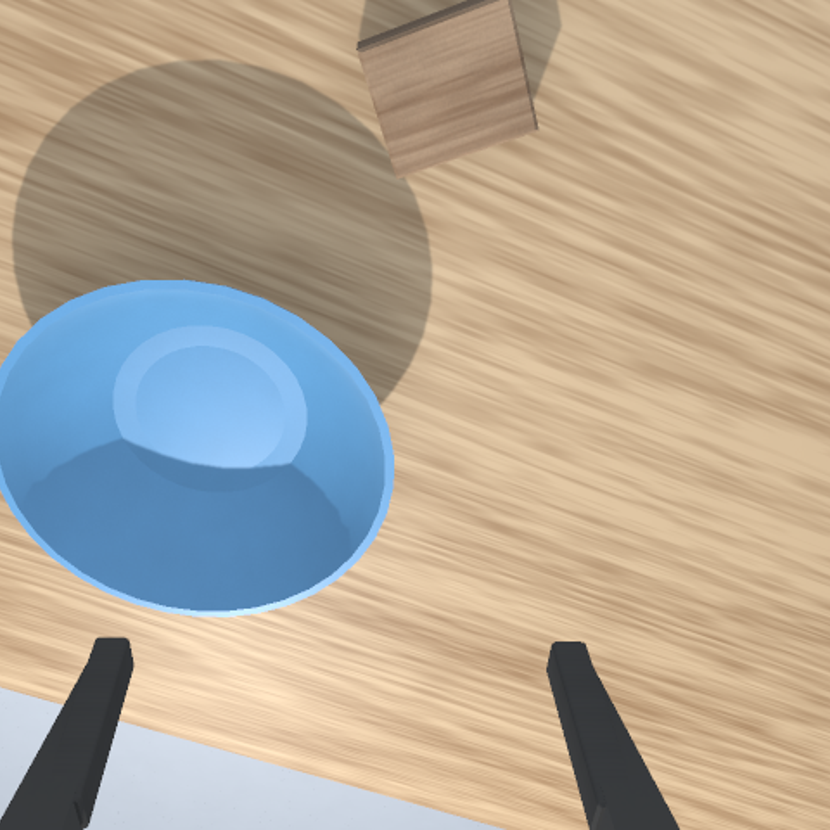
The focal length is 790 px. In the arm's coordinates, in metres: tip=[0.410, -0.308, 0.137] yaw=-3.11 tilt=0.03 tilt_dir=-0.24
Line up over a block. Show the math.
Block: at (448, 83)
Where the gripper would land: (352, 369)
Error right in the image ≈ 0.025 m
Error up in the image ≈ 0.077 m
Image right, in the arm's axes = (cos(yaw), sin(yaw)) = (cos(-3.11), sin(-3.11)) = (-1.000, -0.032)
Image up, in the arm's axes = (-sin(yaw), cos(yaw)) = (0.032, -1.000)
Move = error right · image right + error up · image up = 0.025 · (-1.000, -0.032) + 0.077 · (0.032, -1.000) = (-0.023, -0.078) m
Target = tip + move = (0.410, -0.308) + (-0.023, -0.078) = (0.387, -0.386) m
Length of the move = √((-0.023)² + (-0.078)²) = 0.081 m
Lined up already (within 0.02 m)? 0.081 ≥ 0.02, so no
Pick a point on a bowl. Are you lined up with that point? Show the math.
Bowl: at (191, 448)
Where the gripper would land: (352, 369)
Error right in the image ≈ -0.062 m
Error up in the image ≈ -0.055 m
Image right, in the arm's axes = (cos(yaw), sin(yaw)) = (cos(-3.11), sin(-3.11)) = (-1.000, -0.032)
Image up, in the arm's axes = (-sin(yaw), cos(yaw)) = (0.032, -1.000)
Move = error right · image right + error up · image up = -0.062 · (-1.000, -0.032) + (-0.055) · (0.032, -1.000) = (0.060, 0.057) m
Target = tip + move = (0.410, -0.308) + (0.060, 0.057) = (0.470, -0.251) m
Length of the move = √(0.060² + 0.057²) = 0.083 m
Lined up (within 0.02 m)? 0.083 ≥ 0.02, so no
